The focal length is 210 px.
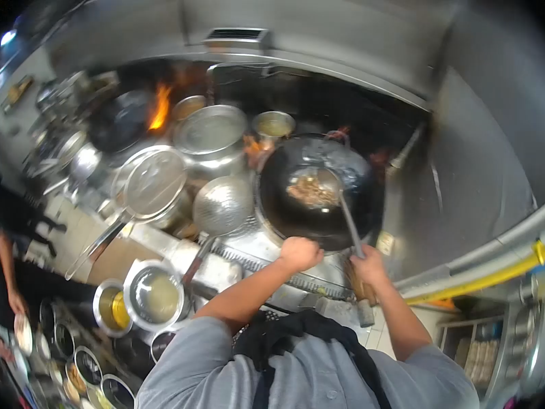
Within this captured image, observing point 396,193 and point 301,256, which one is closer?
point 301,256

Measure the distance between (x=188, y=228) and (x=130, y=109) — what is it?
29.56 inches

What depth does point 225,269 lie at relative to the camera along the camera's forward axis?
1.896ft

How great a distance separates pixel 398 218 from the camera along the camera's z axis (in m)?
0.698

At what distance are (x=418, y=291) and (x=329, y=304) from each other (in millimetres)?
289

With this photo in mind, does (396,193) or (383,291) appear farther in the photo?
(396,193)

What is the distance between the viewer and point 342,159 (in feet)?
2.564

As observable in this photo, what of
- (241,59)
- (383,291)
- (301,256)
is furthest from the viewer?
(241,59)

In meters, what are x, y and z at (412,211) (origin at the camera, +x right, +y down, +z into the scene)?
(0.478, 0.020, 0.599)

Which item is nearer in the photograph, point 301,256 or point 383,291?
point 383,291

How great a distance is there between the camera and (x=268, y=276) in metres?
0.434

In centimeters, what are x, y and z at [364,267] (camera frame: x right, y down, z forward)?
(21.9, 14.8, 44.9)

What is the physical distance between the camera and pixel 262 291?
41.4 cm

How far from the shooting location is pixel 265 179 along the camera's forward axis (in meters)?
0.706

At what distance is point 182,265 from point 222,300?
0.355 metres

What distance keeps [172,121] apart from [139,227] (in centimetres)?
55.6

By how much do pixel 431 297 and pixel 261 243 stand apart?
61.1 cm

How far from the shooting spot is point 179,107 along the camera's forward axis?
915 millimetres

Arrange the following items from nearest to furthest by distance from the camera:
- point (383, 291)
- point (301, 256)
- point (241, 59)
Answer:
point (383, 291) < point (301, 256) < point (241, 59)

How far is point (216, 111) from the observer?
836 millimetres

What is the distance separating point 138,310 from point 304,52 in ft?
4.227

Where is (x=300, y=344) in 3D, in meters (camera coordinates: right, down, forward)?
(0.046, 0.235, 0.292)

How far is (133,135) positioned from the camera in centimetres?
84.3
